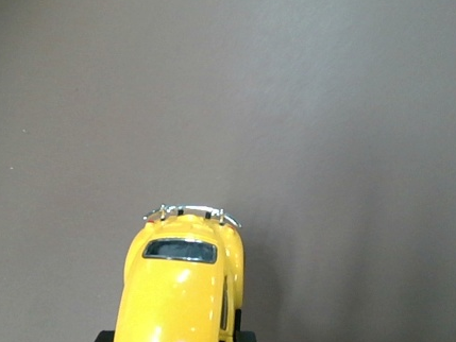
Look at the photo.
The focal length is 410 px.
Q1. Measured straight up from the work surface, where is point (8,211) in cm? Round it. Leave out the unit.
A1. 0

